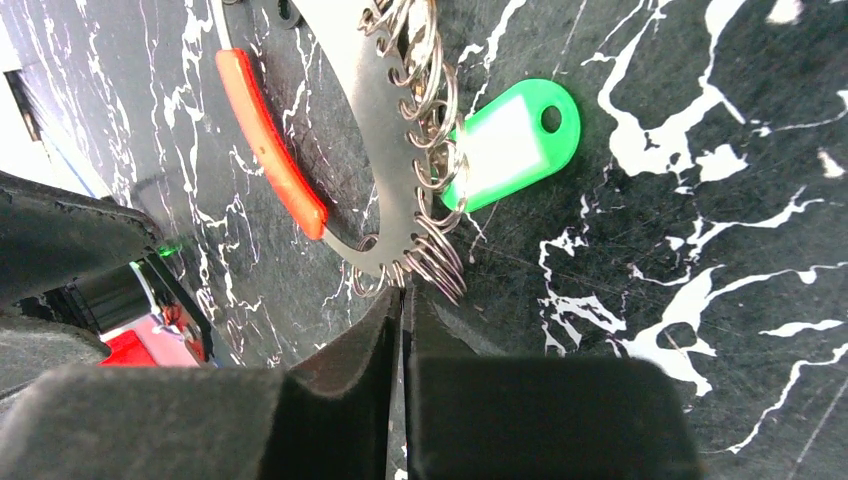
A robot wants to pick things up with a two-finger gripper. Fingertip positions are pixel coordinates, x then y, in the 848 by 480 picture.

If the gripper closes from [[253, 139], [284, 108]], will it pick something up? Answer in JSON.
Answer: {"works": true}

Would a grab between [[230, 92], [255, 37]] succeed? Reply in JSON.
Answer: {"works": true}

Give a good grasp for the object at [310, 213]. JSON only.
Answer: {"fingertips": [[277, 212], [332, 148]]}

